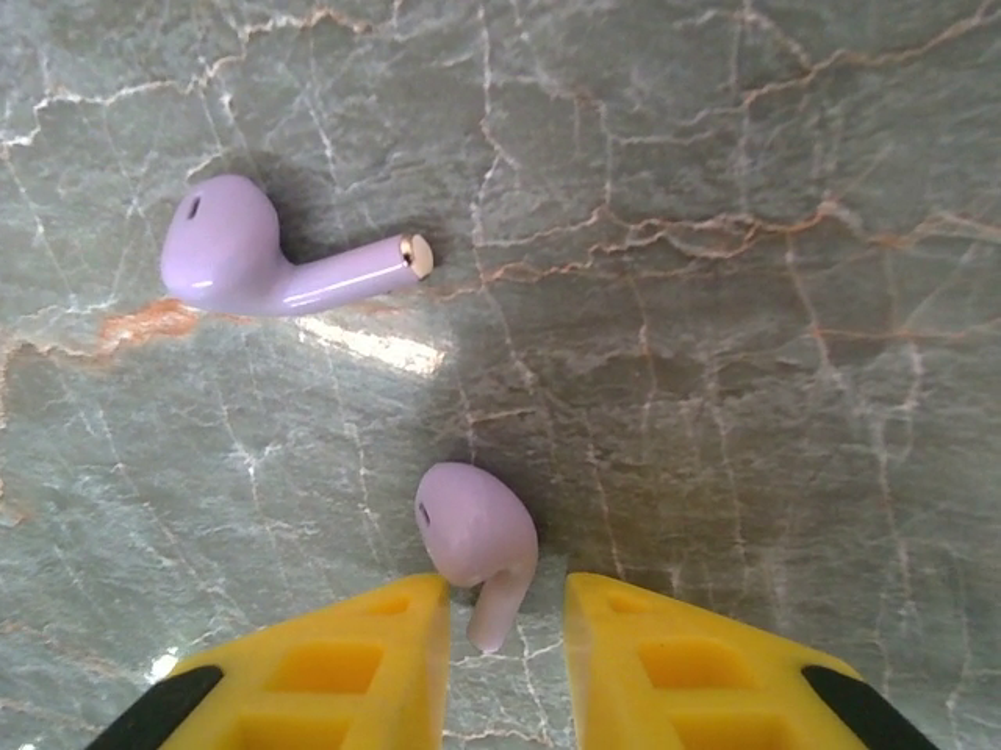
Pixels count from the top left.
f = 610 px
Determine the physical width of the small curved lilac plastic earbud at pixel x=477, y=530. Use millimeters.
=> Approximately 14mm.
